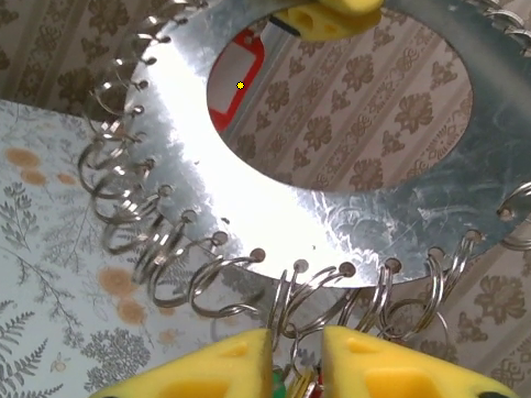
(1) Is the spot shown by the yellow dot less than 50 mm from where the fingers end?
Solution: No
